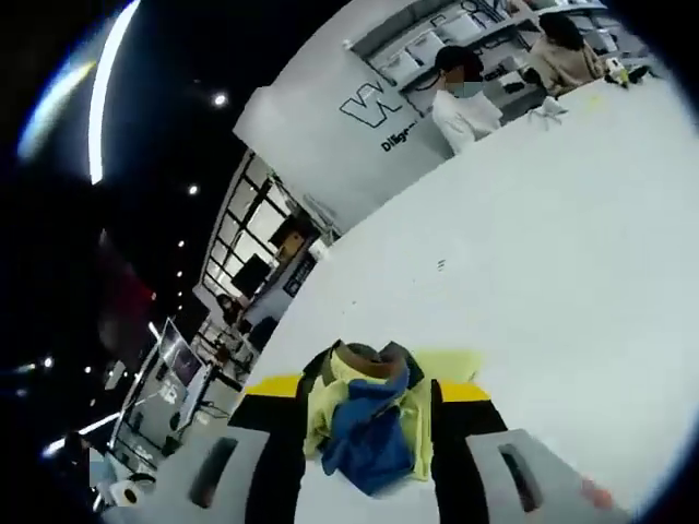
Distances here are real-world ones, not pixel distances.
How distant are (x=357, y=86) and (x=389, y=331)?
2.576 metres

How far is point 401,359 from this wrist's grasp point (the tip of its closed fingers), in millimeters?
103

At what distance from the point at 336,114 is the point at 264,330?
2647 millimetres

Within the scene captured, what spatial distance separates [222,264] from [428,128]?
5.660 m

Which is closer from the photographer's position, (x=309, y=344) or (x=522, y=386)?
(x=522, y=386)

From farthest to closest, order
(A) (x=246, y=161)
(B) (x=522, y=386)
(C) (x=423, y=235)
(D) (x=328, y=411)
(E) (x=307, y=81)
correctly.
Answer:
(A) (x=246, y=161), (E) (x=307, y=81), (C) (x=423, y=235), (D) (x=328, y=411), (B) (x=522, y=386)

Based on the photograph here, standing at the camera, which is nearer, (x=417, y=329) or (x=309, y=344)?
(x=417, y=329)

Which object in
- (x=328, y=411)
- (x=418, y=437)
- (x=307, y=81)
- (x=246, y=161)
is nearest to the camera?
(x=418, y=437)

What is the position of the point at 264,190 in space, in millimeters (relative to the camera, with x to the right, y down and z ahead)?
(-1700, -1424, 3537)

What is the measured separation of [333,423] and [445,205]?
0.476 meters

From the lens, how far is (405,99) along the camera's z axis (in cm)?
183.0

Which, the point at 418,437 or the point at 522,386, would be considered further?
the point at 418,437

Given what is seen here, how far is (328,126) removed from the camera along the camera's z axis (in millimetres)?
2181

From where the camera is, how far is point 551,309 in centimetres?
15.4

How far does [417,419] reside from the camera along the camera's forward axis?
167 mm

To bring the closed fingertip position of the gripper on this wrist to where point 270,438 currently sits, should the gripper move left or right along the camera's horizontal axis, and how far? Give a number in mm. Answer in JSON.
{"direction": "left", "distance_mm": 41}

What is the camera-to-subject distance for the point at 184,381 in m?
0.698

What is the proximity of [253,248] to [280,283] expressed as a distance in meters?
2.752

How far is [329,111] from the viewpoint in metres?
2.081

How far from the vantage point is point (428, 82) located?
1642 mm

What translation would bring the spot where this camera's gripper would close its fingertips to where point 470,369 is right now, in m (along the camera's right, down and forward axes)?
(0.083, 0.030, 0.048)

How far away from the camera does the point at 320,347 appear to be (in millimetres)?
444

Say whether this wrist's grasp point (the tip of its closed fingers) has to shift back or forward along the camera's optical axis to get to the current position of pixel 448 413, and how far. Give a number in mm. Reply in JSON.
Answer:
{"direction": "back", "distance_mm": 57}

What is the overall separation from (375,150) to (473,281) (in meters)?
2.458

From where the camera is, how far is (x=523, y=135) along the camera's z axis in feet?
1.373

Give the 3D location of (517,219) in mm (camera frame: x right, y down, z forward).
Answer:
(217, -75, 268)

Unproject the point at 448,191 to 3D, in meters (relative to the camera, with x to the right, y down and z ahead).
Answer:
(0.217, -0.208, 0.535)
